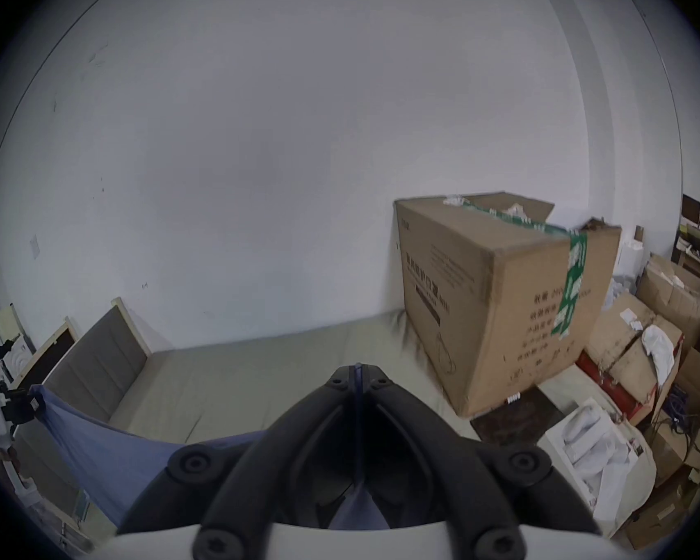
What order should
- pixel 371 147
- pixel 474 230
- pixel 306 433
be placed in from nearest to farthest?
pixel 306 433 < pixel 474 230 < pixel 371 147

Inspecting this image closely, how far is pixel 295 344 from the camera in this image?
958 mm

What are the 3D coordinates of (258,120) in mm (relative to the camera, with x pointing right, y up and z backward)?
(-339, 575, -673)

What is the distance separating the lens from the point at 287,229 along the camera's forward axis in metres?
0.863

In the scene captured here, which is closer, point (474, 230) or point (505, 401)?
point (474, 230)

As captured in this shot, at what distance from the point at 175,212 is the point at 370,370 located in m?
1.051

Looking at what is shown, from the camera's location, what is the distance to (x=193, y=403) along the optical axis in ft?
2.269

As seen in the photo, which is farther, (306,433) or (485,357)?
(485,357)

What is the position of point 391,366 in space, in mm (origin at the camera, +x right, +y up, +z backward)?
(142, -301, -762)

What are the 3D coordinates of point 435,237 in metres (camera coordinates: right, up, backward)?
(0.211, 0.105, -0.544)

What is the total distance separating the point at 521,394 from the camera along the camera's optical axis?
522 millimetres

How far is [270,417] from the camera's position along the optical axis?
63.7 cm

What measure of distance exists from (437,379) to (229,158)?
106.7 centimetres

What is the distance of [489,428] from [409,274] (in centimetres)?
59.5

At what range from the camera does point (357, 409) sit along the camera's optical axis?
88mm

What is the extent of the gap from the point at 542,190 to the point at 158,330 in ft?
7.095

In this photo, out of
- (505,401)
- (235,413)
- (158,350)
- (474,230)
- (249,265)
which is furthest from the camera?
(158,350)

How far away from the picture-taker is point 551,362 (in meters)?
0.478

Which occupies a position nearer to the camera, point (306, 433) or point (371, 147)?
point (306, 433)

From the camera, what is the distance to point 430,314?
695 millimetres

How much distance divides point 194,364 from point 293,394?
1.892ft

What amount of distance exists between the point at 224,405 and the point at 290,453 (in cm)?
87.1

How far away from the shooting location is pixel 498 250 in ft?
1.055
